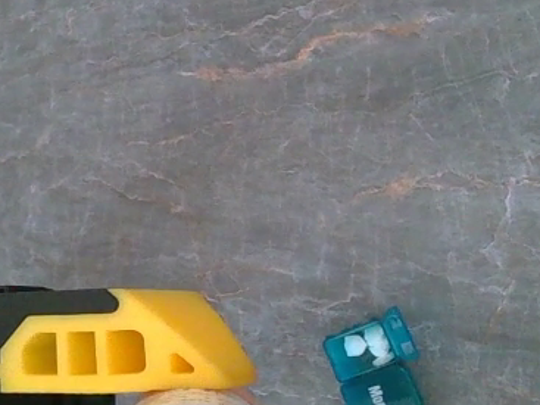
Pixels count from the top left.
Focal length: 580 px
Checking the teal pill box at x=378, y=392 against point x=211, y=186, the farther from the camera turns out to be point x=211, y=186.
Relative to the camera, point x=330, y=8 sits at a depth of 395 mm.
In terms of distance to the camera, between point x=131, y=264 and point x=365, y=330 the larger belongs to point x=131, y=264.
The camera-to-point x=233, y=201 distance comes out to 404 mm.
